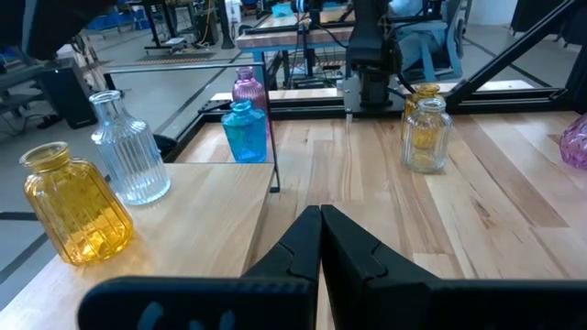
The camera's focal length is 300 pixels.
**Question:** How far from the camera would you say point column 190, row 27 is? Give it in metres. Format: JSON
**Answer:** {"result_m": 5.41}

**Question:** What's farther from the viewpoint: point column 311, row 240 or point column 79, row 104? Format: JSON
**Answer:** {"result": "point column 79, row 104"}

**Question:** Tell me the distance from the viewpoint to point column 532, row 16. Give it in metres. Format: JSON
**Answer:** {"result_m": 3.44}

